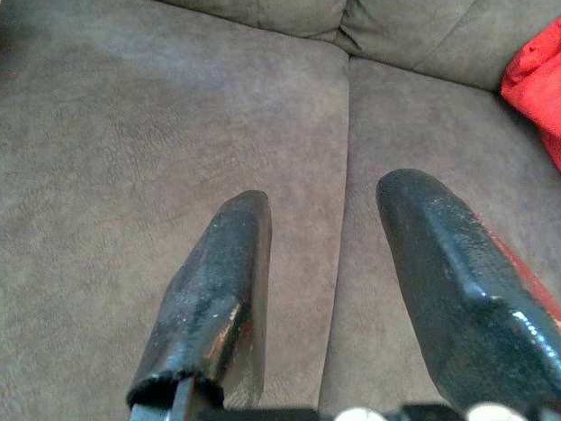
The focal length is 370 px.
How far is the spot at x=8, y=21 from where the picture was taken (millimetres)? Close to 341 millimetres.
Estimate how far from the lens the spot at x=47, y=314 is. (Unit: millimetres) Close to 251 millimetres.
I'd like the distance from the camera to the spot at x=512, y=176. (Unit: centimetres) Maybe 41.5 centimetres.
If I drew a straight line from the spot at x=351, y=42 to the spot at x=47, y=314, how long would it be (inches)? They're about 18.0 inches apart.
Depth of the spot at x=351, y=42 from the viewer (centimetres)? Roughly 47.9 centimetres.
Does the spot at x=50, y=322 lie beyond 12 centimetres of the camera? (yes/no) Yes
